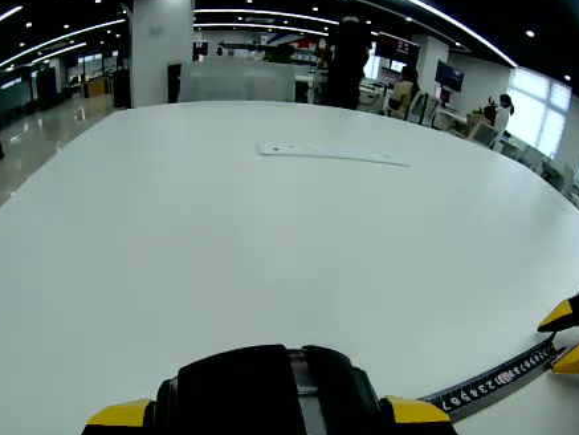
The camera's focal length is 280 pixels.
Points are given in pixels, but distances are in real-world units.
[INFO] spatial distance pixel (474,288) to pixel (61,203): 51 cm
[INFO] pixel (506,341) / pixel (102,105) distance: 575 cm
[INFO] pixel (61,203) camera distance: 29 cm
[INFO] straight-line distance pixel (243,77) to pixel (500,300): 108 cm
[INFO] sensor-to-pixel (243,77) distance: 100 cm
